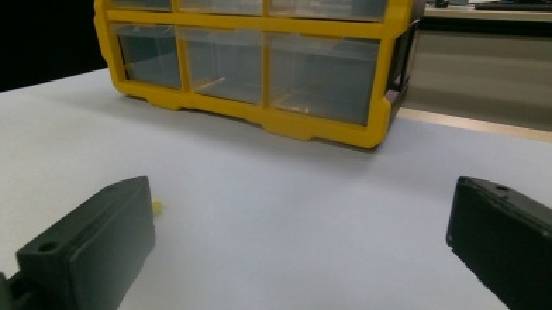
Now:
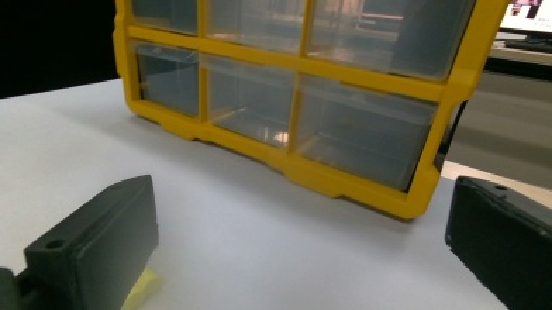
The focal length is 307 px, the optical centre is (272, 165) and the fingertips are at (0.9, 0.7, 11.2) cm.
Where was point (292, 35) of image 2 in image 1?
[256, 0]
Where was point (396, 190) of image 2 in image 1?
[357, 125]
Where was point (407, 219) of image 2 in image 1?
[370, 148]
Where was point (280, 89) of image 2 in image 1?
[251, 49]
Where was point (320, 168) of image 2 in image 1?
[293, 116]
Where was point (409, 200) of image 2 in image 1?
[368, 130]
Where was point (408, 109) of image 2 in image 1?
[357, 49]
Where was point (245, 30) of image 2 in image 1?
[214, 0]
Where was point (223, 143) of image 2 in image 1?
[206, 108]
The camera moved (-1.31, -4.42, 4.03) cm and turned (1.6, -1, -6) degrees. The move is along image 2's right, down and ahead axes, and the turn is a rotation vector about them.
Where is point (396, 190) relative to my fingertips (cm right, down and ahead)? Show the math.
In image 1: (357, 125)
Lens distortion: small
Without the rotation = (357, 125) rotated by (-1.6, 1, 6) degrees = (366, 143)
Shift in y = 143 - 190 = -47 px
Pixels from centre = 143 - 165 = -22 px
Depth = (focal length * move down - pixels from centre * move ahead) / shift = (307 * (-4.42) - (-22) * 4.03) / (-47) = (-1356.94 - (-88.66)) / (-47) = -1268.28 / (-47) = 27.0 cm
Right of the camera = (x - centre x) * depth / focal length = (396 - 272) * 27.0 / 307 = 10.9 cm
Down from the camera = (y - centre y) * depth / focal length = (190 - 165) * 27.0 / 307 = 2.2 cm
From the fingertips = (right, down, depth) - fingertips = (10.9, 2.2, 27.0) - (0.9, 0.7, 11.2) = (10.0, 1.5, 15.8) cm
Would closing now pinch that exact spot? no
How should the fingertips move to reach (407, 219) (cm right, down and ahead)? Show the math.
In image 1: (370, 148)
Lens distortion: small
Without the rotation = (370, 148) rotated by (-1.6, 1, 6) degrees = (377, 167)
Shift in y = 167 - 219 = -52 px
Pixels from centre = 167 - 165 = 2 px
Depth = (focal length * move down - pixels from centre * move ahead) / shift = (307 * (-4.42) - 2 * 4.03) / (-52) = (-1356.94 - 8.06) / (-52) = -1365 / (-52) = 26.2 cm
Right of the camera = (x - centre x) * depth / focal length = (407 - 272) * 26.2 / 307 = 11.5 cm
Down from the camera = (y - centre y) * depth / focal length = (219 - 165) * 26.2 / 307 = 4.6 cm
From the fingertips = (right, down, depth) - fingertips = (11.5, 4.6, 26.2) - (0.9, 0.7, 11.2) = (10.6, 3.9, 15.0) cm
Would closing now pinch that exact spot? no
